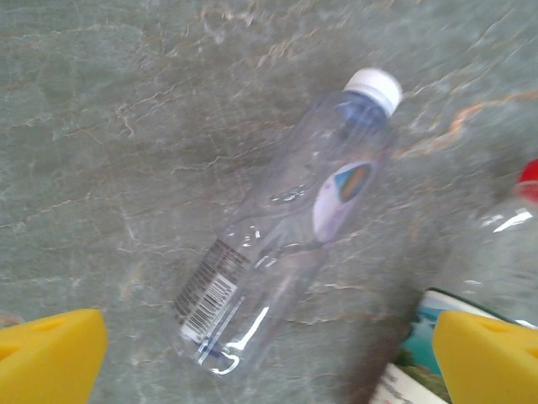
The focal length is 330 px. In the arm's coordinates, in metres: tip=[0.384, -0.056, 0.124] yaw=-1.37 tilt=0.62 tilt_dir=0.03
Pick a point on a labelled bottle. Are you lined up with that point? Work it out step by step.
Labelled bottle: at (250, 279)
Where the gripper would land if it went straight down: (255, 298)
Offset right in the image ~ -0.002 m
Offset up in the image ~ 0.009 m
Image right, in the arm's axes = (cos(yaw), sin(yaw)) = (cos(-1.37), sin(-1.37)) = (0.199, -0.980)
Image up, in the arm's axes = (-sin(yaw), cos(yaw)) = (0.980, 0.199)
Move = offset right * image right + offset up * image up = -0.002 * (0.199, -0.980) + 0.009 * (0.980, 0.199) = (0.008, 0.004) m
New position = tip + move = (0.384, -0.056) + (0.008, 0.004) = (0.392, -0.052) m
Distance to move = sqrt(0.008**2 + 0.004**2) = 0.009 m
Lined up (within 0.02 m)? 0.009 < 0.02, so yes
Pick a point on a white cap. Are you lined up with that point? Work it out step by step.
White cap: at (374, 83)
Where the gripper would land if it went straight down: (255, 298)
Offset right in the image ~ 0.066 m
Offset up in the image ~ 0.111 m
Image right, in the arm's axes = (cos(yaw), sin(yaw)) = (cos(-1.37), sin(-1.37)) = (0.199, -0.980)
Image up, in the arm's axes = (-sin(yaw), cos(yaw)) = (0.980, 0.199)
Move = offset right * image right + offset up * image up = 0.066 * (0.199, -0.980) + 0.111 * (0.980, 0.199) = (0.122, -0.043) m
New position = tip + move = (0.384, -0.056) + (0.122, -0.043) = (0.506, -0.099) m
Distance to move = sqrt(0.122**2 + (-0.043)**2) = 0.129 m
Lined up (within 0.02 m)? 0.129 >= 0.02, so no
